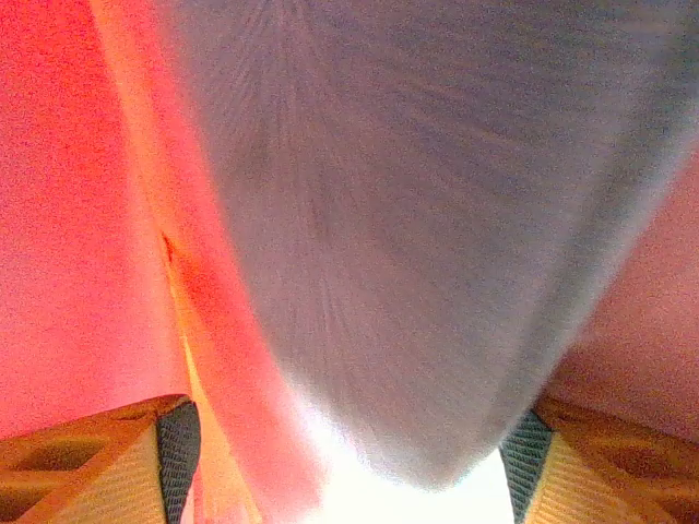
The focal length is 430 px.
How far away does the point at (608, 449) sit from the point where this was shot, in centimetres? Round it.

It's about 7cm away.

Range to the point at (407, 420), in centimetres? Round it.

I'd estimate 10cm.

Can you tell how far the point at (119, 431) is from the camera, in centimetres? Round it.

Depth: 7cm.

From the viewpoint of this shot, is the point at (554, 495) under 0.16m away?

Yes.

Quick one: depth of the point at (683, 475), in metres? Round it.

Looks like 0.06m.

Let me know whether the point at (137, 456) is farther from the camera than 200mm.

No.

